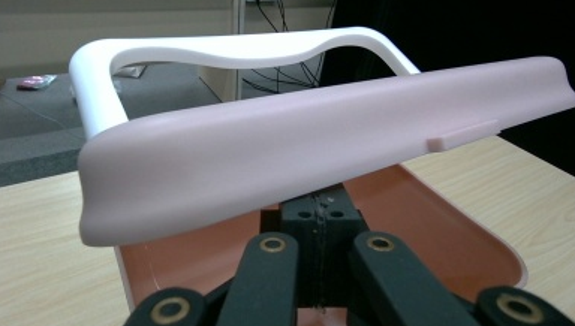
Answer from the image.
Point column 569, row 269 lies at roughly 0.369 m from the camera.
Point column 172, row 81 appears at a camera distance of 2.126 m.
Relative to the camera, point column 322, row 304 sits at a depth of 0.083 m.
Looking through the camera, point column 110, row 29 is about 1.283 m away.
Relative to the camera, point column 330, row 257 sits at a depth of 0.081 m.
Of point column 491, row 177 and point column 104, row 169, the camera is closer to point column 104, row 169.
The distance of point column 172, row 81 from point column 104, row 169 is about 2.240 m.
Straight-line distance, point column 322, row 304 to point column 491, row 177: 0.517 m.
